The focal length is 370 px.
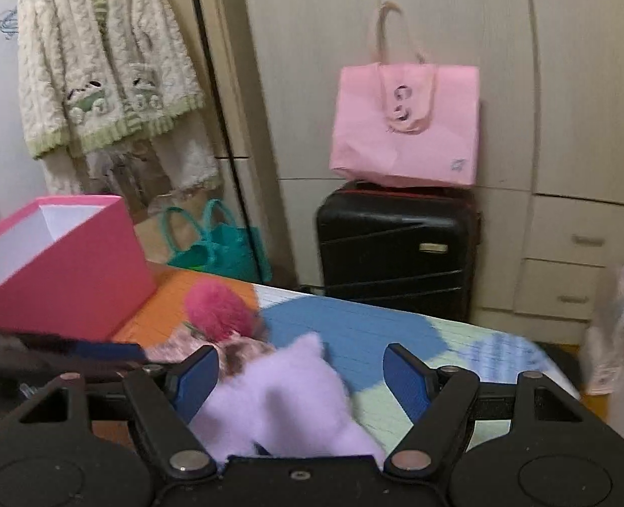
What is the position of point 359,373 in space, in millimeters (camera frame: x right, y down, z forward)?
(33, 83, 250)

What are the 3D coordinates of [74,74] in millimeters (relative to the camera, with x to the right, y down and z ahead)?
(-628, -487, 771)

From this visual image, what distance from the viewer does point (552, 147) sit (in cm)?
71.8

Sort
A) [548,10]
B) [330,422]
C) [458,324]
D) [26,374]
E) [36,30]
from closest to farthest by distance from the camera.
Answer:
[26,374], [330,422], [458,324], [548,10], [36,30]

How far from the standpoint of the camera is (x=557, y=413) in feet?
0.226

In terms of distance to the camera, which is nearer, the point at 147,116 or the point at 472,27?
the point at 472,27

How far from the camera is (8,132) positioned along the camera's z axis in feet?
3.549

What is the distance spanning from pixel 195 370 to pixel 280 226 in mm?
1201

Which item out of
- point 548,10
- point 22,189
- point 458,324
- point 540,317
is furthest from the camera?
point 22,189

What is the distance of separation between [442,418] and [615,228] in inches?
39.43

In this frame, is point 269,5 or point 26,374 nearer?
point 26,374

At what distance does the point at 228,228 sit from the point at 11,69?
1167 mm

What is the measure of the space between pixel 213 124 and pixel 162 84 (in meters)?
0.252

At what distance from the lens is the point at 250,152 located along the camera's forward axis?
4.031 ft

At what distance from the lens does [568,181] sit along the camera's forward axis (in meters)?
0.738

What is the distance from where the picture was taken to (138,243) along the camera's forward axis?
0.345 metres

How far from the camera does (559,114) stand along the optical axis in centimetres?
67.2

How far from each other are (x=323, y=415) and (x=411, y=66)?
29.43 inches

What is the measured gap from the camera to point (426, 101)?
70.6 centimetres

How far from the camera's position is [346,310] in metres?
0.311

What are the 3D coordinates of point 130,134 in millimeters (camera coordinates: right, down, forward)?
(-517, -347, 951)

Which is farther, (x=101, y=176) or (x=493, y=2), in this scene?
(x=101, y=176)

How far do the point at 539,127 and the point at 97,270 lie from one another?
88.0cm
